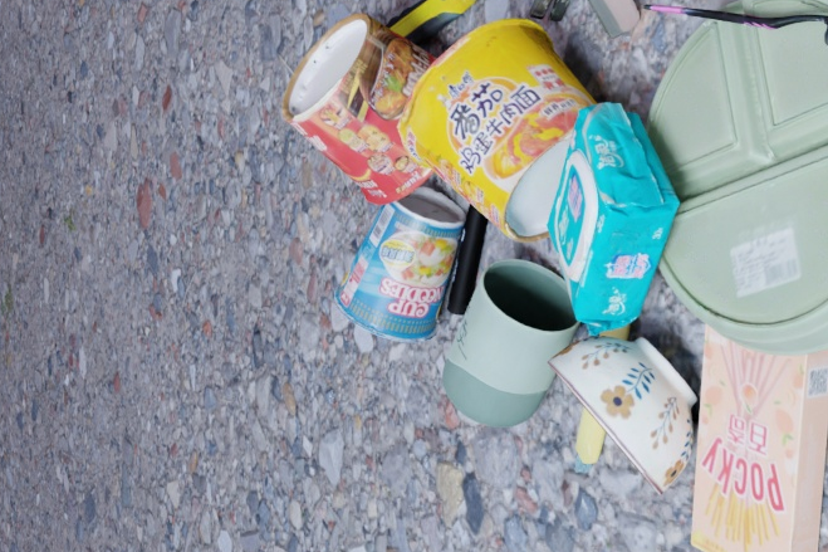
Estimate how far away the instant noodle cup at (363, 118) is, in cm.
95.8
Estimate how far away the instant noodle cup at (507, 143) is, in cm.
83.1
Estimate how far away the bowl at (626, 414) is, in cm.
76.7
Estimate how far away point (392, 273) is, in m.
0.943
